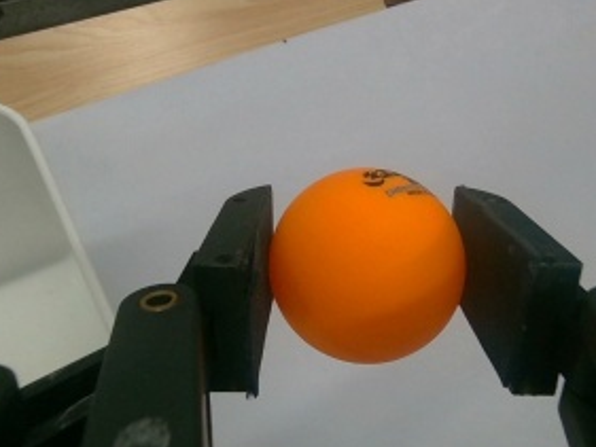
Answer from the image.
[request] Checking: how far is the table at (130, 45) from my camera right now? Roughly is fine. Use a full sentence.
[reply] The camera is separated from the table at (130, 45) by 344 mm.
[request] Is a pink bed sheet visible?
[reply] No
[request] Is the matt white sheet at (554, 100) less than 100 mm away from where the picture was taken?
[reply] No
